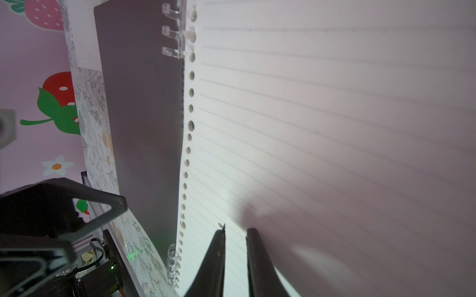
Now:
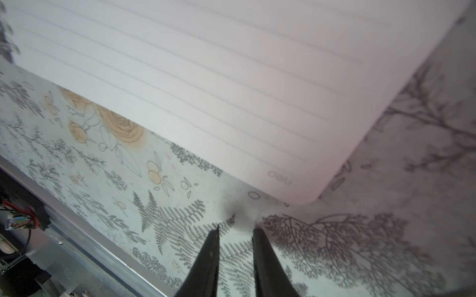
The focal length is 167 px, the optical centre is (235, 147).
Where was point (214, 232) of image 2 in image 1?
on the gripper
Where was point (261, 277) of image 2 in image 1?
on the gripper
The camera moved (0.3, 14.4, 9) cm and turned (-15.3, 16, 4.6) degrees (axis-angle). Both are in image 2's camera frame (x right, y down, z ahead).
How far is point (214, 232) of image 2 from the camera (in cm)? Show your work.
In image 1: it moves with the camera, so can't triangulate
Depth by eye ≈ 9.0 cm
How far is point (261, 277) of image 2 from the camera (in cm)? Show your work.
In image 1: it moves with the camera, so can't triangulate
Depth by eye ≈ 6.7 cm
